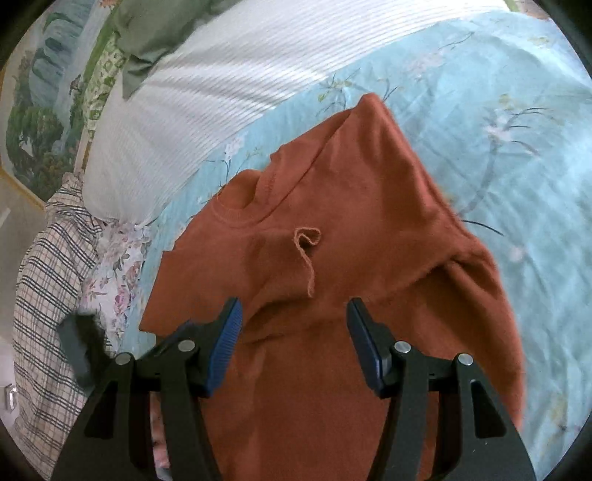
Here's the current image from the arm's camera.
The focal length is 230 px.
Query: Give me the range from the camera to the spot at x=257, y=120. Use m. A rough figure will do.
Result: Approximately 0.40m.
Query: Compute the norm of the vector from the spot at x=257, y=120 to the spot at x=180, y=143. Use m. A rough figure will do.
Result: Approximately 0.19m.
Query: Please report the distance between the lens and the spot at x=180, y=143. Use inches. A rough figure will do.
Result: Approximately 17in.
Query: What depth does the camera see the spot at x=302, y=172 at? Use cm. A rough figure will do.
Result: Approximately 23cm.
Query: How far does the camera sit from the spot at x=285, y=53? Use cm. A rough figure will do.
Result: Approximately 29cm.
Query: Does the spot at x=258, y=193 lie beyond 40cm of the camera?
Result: No.
